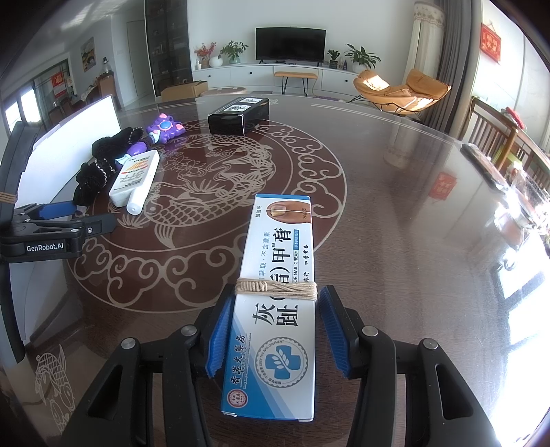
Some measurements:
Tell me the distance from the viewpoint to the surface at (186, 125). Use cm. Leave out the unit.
32.9
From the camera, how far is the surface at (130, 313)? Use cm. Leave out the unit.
11.9
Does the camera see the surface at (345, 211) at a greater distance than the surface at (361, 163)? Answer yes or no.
No
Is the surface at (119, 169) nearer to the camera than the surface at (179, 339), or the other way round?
surface at (179, 339)
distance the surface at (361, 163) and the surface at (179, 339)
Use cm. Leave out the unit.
26.2
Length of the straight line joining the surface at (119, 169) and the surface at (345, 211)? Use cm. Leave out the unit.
30.2
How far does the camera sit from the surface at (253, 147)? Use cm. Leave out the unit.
25.8
